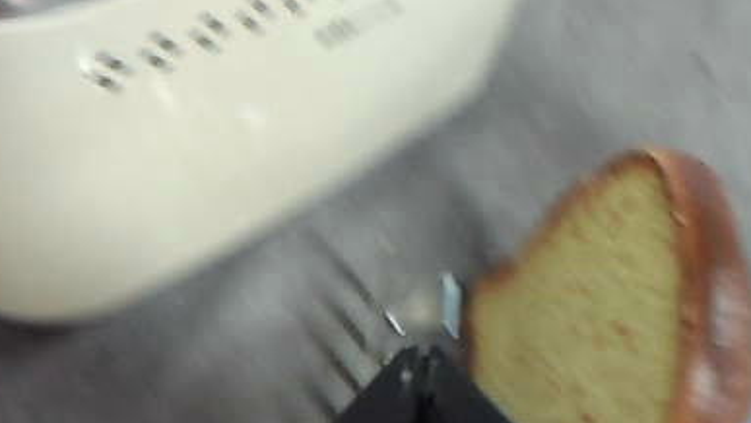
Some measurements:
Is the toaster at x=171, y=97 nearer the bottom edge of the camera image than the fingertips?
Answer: no
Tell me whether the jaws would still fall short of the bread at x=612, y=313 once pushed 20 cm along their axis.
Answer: no
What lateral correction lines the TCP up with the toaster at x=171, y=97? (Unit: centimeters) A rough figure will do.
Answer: left: 7
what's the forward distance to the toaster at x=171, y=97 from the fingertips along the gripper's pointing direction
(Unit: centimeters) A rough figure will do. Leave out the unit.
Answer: 11
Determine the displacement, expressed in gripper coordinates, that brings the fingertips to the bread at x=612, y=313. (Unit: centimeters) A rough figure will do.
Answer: right: 5, down: 5, forward: 11
